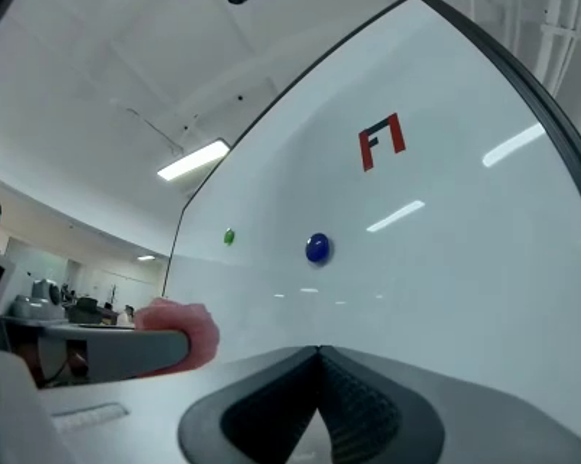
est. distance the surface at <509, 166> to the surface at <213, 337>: 26.2 cm
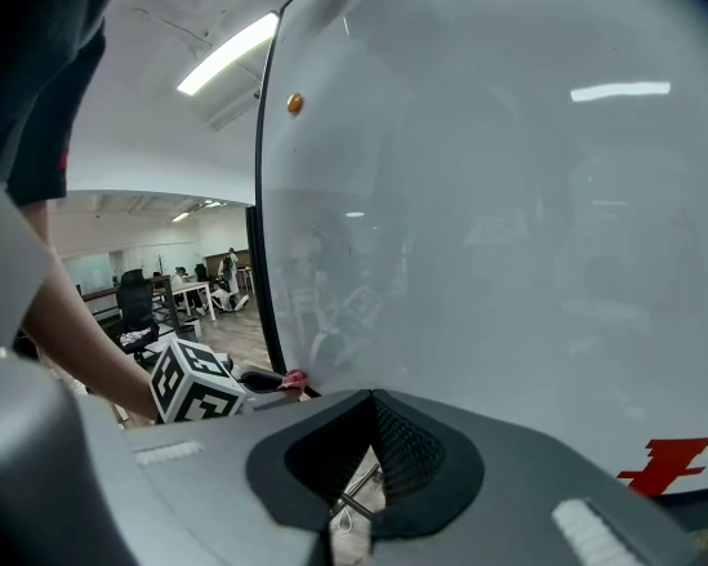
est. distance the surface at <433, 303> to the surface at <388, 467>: 11.6 cm
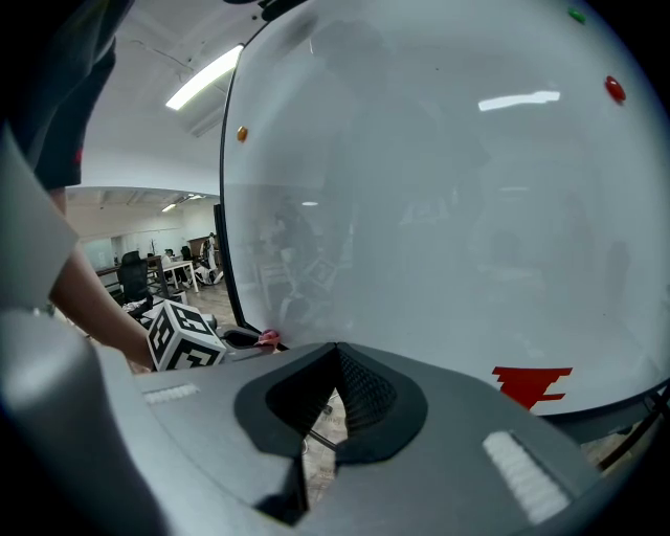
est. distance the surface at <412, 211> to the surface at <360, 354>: 12.0 cm
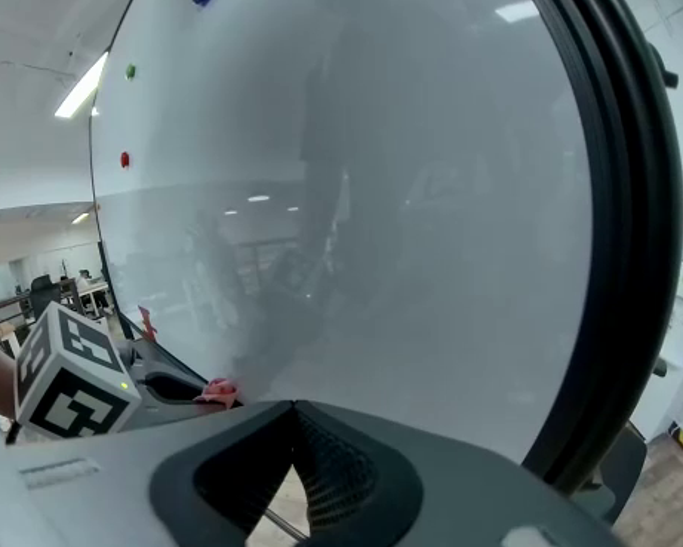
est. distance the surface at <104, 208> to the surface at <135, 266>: 32.1 cm
